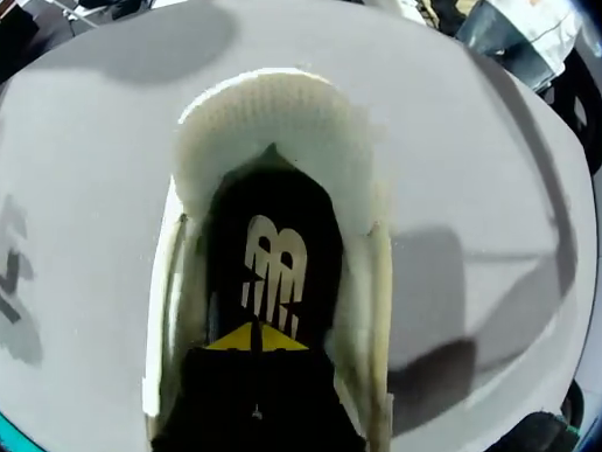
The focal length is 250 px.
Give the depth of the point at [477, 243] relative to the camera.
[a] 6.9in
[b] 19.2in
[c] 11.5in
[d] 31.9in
a
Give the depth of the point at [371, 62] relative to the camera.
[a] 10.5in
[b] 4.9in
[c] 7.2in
c
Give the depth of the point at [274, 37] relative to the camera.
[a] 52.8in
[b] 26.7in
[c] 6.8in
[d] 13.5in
c
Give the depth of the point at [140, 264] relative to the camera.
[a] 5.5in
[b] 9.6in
a
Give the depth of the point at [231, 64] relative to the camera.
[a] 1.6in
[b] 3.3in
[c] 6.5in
c
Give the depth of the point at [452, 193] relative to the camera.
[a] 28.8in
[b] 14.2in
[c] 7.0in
c
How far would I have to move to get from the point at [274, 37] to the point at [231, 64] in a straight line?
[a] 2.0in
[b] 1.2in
a
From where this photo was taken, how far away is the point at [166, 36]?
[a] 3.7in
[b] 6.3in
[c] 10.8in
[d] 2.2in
b
